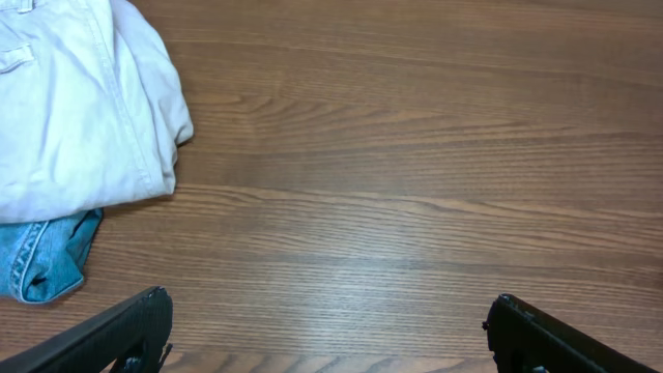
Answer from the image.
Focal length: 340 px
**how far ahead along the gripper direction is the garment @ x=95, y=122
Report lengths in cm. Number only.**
22.3

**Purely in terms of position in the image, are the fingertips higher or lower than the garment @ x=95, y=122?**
lower

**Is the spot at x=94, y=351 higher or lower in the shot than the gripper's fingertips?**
lower

